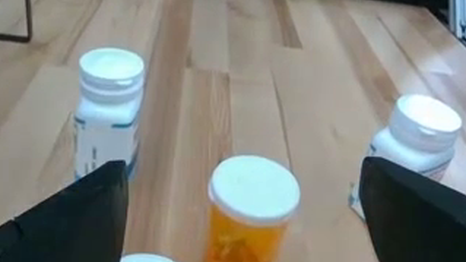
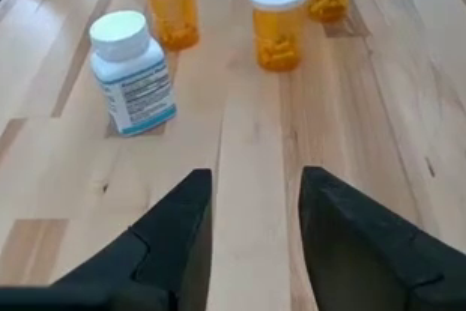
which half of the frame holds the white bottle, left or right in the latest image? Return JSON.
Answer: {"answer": "left"}
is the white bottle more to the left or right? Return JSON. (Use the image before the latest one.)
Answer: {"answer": "right"}
